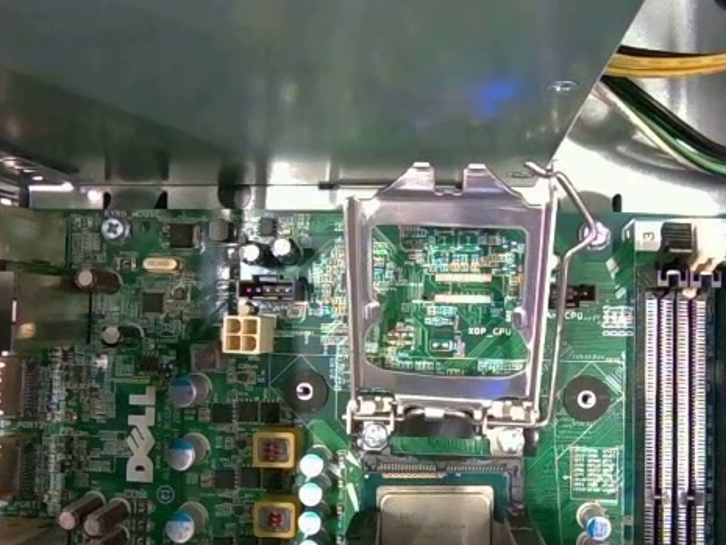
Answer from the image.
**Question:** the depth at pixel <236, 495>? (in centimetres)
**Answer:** 17.1 cm.

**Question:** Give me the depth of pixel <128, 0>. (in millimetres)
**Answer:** 80 mm.

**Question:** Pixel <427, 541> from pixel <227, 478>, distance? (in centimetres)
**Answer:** 5.7 cm.

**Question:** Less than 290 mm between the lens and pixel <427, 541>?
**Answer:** Yes.

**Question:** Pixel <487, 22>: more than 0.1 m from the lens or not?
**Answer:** No.

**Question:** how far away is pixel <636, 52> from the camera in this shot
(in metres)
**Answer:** 0.142 m.

